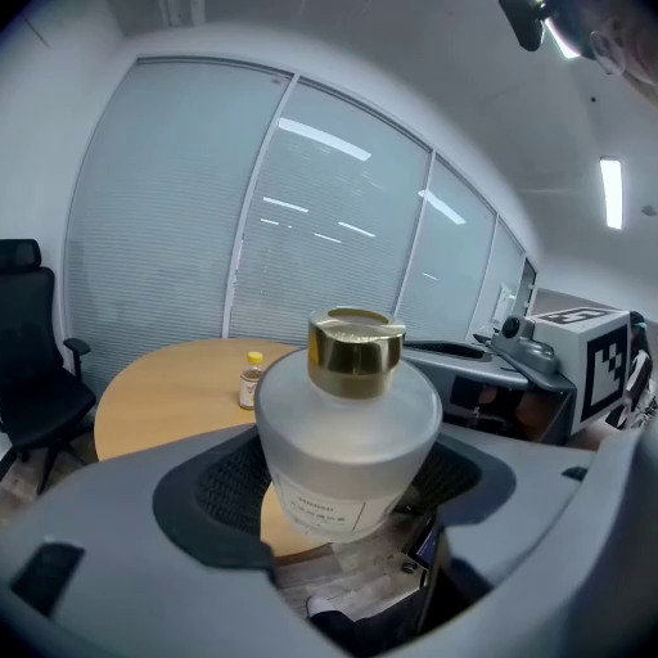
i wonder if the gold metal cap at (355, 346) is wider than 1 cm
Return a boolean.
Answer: true
